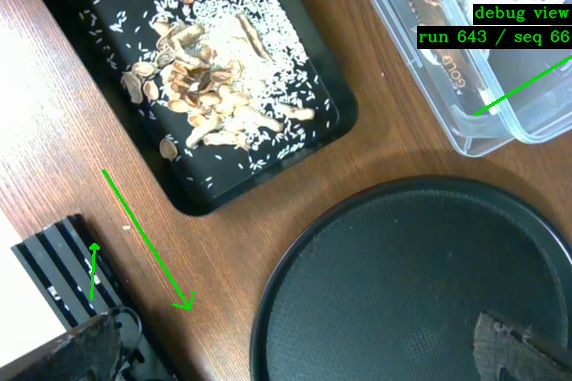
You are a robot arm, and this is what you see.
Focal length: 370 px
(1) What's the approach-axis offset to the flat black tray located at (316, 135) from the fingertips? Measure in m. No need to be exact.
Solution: 0.28
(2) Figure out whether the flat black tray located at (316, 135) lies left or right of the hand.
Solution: right
